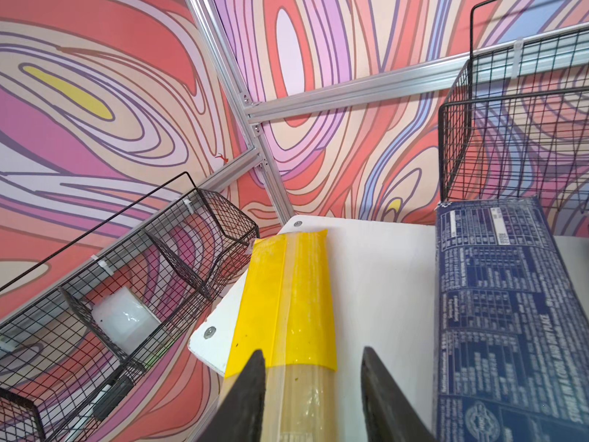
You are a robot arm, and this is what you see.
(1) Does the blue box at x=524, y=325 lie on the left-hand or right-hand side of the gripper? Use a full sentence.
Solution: The lateral correction needed for the blue box at x=524, y=325 is to the right.
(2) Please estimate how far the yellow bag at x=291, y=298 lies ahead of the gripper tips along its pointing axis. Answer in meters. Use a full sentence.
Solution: Moving straight along its axis, the tool tip reaches the level of the yellow bag at x=291, y=298 after 0.091 metres.
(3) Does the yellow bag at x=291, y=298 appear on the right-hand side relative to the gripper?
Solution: no
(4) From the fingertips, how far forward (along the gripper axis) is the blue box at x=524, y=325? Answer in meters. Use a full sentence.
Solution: The along-axis distance from the fingertips to the blue box at x=524, y=325 works out to 0.024 metres.
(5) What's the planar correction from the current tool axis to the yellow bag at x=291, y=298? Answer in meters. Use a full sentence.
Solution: The alignment correction needed for the yellow bag at x=291, y=298 in the tool frame is 0.013 metres left and 0.057 metres down.
